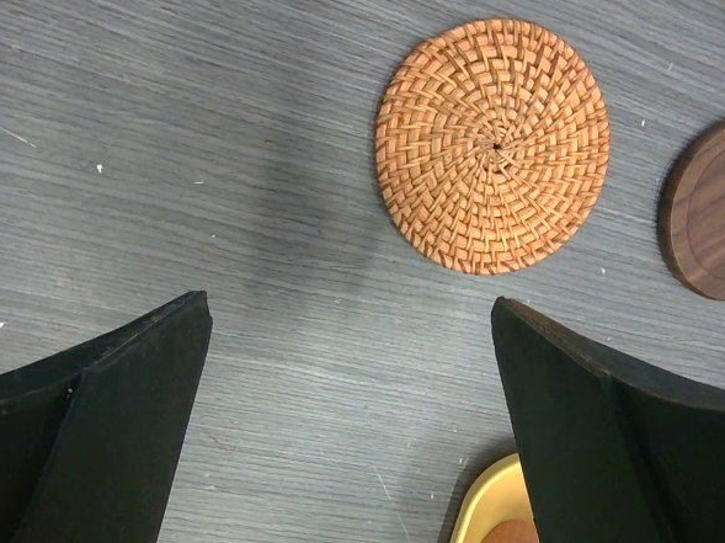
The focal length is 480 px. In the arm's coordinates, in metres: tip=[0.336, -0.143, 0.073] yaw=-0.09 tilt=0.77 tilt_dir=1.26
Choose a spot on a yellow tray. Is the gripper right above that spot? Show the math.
Yellow tray: at (497, 499)
Where the gripper would land: (323, 271)
Gap right in the picture ≈ 0.084 m
Gap up in the picture ≈ -0.112 m
Picture right, in the arm's axes = (cos(yaw), sin(yaw)) = (cos(-0.09), sin(-0.09)) = (0.996, -0.090)
Picture up, in the arm's axes = (-sin(yaw), cos(yaw)) = (0.090, 0.996)
Move = gap right × picture right + gap up × picture up = 0.084 × (0.996, -0.090) + (-0.112) × (0.090, 0.996) = (0.074, -0.119) m
Goal = tip + move = (0.336, -0.143) + (0.074, -0.119) = (0.410, -0.262) m
Distance to move = √(0.074² + (-0.119)²) = 0.140 m
Lined up (within 0.02 m)? 0.140 ≥ 0.02, so no
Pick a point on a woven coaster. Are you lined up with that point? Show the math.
Woven coaster: at (492, 121)
Where the gripper would land: (323, 271)
Gap right in the picture ≈ 0.070 m
Gap up in the picture ≈ 0.064 m
Picture right, in the arm's axes = (cos(yaw), sin(yaw)) = (cos(-0.09), sin(-0.09)) = (0.996, -0.090)
Picture up, in the arm's axes = (-sin(yaw), cos(yaw)) = (0.090, 0.996)
Move = gap right × picture right + gap up × picture up = 0.070 × (0.996, -0.090) + 0.064 × (0.090, 0.996) = (0.075, 0.057) m
Goal = tip + move = (0.336, -0.143) + (0.075, 0.057) = (0.411, -0.086) m
Distance to move = √(0.075² + 0.057²) = 0.094 m
Lined up (within 0.02 m)? 0.094 ≥ 0.02, so no
